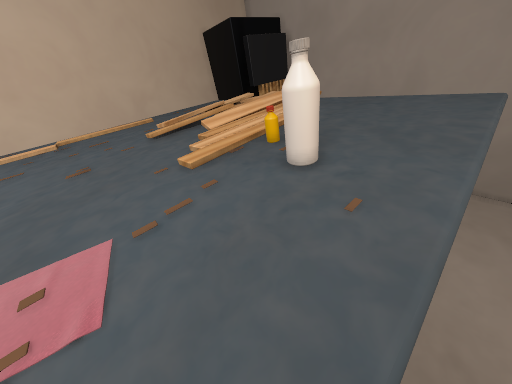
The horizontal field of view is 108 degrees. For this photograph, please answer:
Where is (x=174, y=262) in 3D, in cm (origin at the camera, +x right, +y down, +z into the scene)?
(-10.5, 9.1, 24.1)

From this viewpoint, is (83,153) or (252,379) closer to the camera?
(252,379)

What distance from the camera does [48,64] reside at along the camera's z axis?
125.7 cm

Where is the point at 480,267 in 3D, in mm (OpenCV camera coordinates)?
(1097, 369, 913)

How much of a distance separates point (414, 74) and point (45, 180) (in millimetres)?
2018

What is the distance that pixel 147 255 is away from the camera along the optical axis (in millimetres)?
259

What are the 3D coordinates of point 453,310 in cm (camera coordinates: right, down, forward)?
(83.3, 50.0, 78.8)

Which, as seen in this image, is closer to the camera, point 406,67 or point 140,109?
point 406,67

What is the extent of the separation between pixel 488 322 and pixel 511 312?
11.6 cm

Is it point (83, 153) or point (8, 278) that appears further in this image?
point (83, 153)

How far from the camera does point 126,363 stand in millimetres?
158

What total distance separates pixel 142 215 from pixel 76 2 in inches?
73.90

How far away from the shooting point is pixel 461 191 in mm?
268

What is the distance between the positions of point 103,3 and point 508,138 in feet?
9.09

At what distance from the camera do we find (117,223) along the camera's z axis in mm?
335

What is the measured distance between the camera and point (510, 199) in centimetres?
119.8

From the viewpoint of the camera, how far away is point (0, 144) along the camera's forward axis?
1.23 meters

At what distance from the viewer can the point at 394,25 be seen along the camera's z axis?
1225 mm

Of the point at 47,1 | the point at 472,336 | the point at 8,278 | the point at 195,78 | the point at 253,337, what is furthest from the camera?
the point at 195,78

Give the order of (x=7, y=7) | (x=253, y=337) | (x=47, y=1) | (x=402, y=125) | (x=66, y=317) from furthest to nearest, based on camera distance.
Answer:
(x=47, y=1)
(x=7, y=7)
(x=402, y=125)
(x=66, y=317)
(x=253, y=337)

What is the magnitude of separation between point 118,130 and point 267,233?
1.42m

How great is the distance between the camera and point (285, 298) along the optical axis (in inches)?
7.17

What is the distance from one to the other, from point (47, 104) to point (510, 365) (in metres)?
2.71
